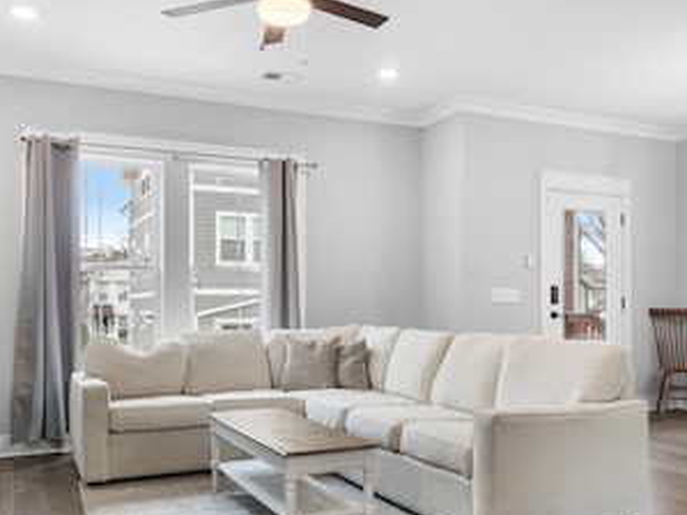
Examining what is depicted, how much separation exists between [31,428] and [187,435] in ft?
4.23

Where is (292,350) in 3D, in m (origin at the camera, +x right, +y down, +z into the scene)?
(-0.36, 0.67, 5.13)

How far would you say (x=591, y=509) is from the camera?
10.5ft

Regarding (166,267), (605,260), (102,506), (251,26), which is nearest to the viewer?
(102,506)

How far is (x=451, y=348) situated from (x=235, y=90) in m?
2.77

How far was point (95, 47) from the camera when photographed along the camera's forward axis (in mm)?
4827

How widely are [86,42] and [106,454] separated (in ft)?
8.58

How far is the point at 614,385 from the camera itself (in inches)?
133

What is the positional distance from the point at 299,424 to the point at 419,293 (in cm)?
319

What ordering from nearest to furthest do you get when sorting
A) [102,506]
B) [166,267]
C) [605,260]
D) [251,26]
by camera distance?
[102,506] < [251,26] < [166,267] < [605,260]

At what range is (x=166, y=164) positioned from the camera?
220 inches

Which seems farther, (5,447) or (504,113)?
(504,113)

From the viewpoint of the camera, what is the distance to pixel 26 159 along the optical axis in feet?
16.6

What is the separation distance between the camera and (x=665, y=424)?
20.0 feet

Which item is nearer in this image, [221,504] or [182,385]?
[221,504]

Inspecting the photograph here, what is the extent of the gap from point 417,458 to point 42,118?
11.9 ft

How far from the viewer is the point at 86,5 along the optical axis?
417cm

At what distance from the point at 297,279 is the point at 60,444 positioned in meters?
2.14

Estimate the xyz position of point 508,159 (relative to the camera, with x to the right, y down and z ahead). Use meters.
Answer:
(1.45, -0.85, 6.37)

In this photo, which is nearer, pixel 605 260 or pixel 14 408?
pixel 14 408

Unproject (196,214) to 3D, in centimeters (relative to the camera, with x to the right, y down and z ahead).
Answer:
(-115, -33, 569)

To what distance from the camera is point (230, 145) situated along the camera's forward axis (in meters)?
5.81

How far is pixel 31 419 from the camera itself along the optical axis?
4879mm
